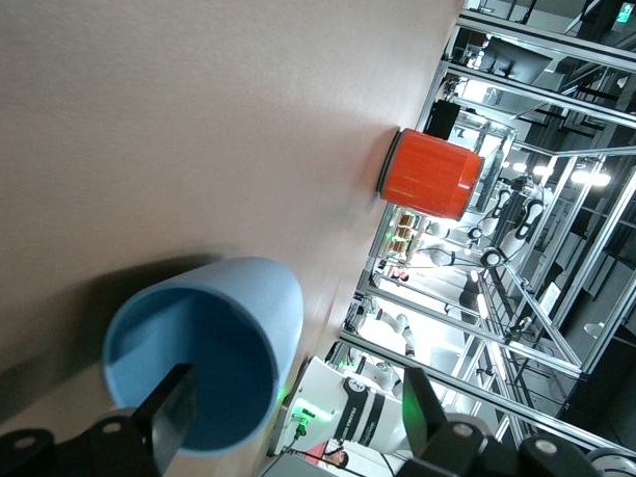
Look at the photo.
hey which is further back, the point at (280, 360) or the point at (377, 153)
Answer:
Of the point at (280, 360) and the point at (377, 153), the more remote from the camera is the point at (377, 153).
what depth is the point at (40, 82) at
[centimetres]
Answer:
In this image, the depth of the point at (40, 82) is roughly 10.3 centimeters.
Determine whether the point at (21, 232) is positioned farther from the camera than the point at (167, 356). True or false?
Answer:
false
How far back from the lens is the point at (135, 337), in centimetres?
Answer:
The distance from the camera to the point at (135, 337) comes out to 18.3 centimeters.
For this image, is the point at (35, 245) less than 6.7 centimeters away from the camera? True or false?
Answer:
false
If I drew a straight line from the point at (40, 82) to the point at (135, 337), how long would it be, in centimetres?
Answer:
Going straight from the point at (40, 82) to the point at (135, 337) covers 11.7 centimeters.
